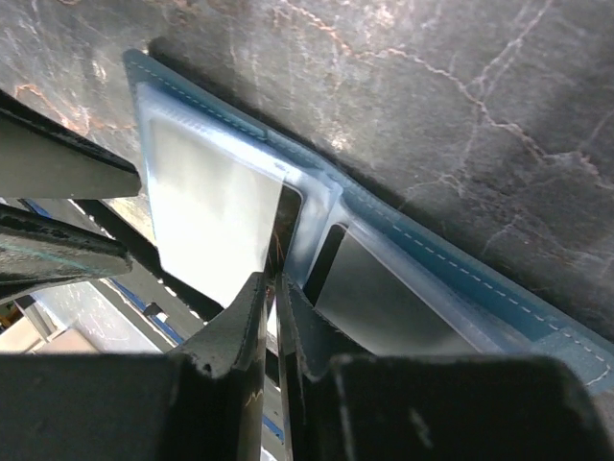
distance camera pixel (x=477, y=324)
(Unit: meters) about 0.103 meters
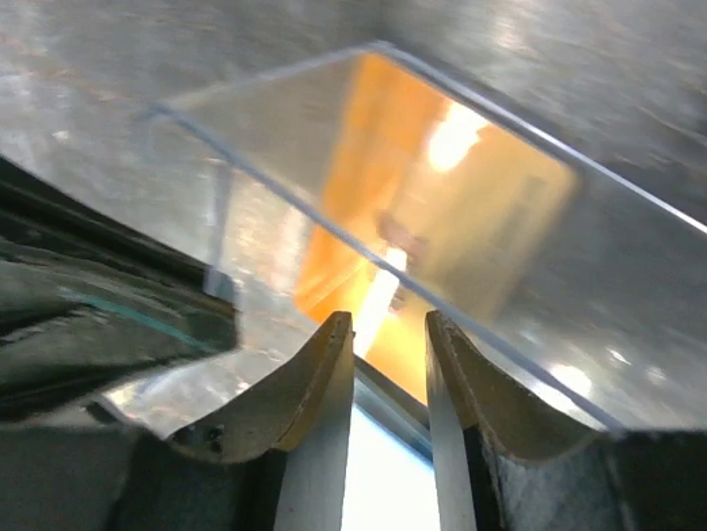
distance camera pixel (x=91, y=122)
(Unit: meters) about 0.218 meters
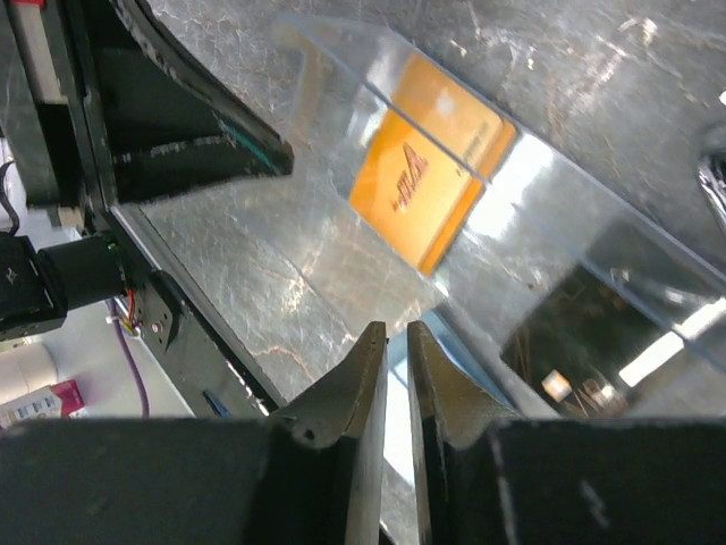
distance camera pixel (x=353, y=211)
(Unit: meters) about 0.277 meters
